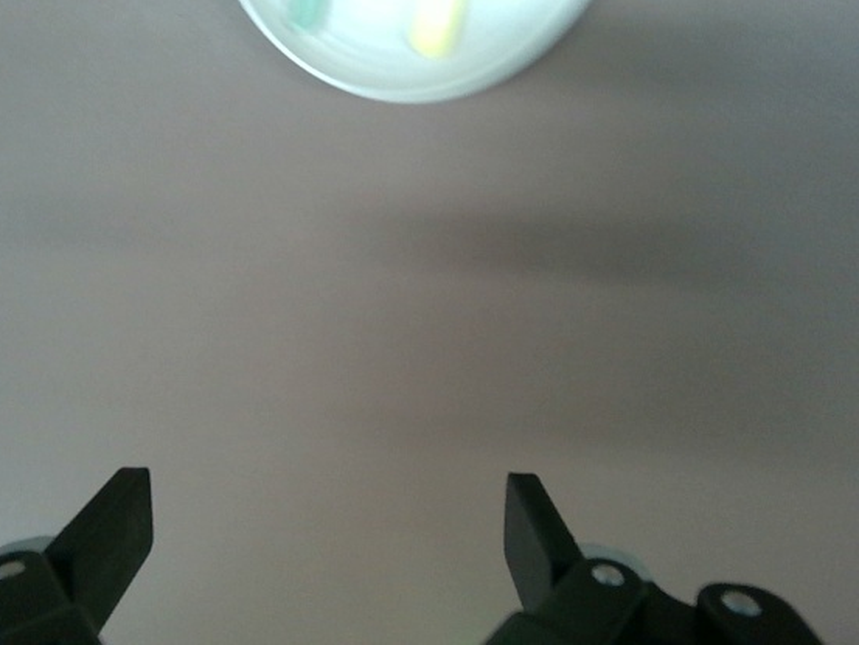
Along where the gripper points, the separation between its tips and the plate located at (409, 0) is 18 cm.
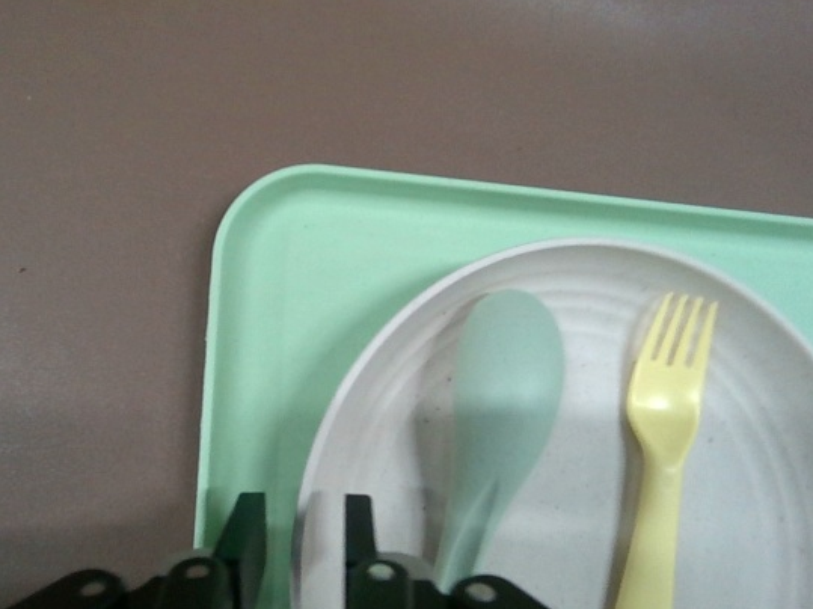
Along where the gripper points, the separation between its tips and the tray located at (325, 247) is 4 cm.
